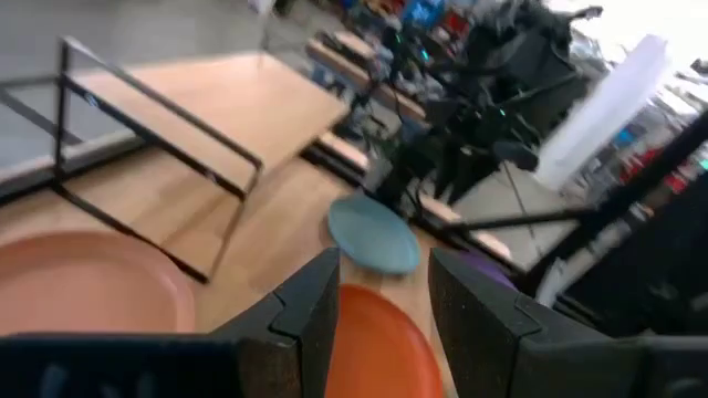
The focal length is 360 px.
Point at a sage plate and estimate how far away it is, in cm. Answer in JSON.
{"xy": [375, 234], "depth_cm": 66.5}
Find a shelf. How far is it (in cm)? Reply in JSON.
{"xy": [211, 105], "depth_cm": 42.1}
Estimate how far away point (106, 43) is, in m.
2.452
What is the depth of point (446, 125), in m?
0.484
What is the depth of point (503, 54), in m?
0.411
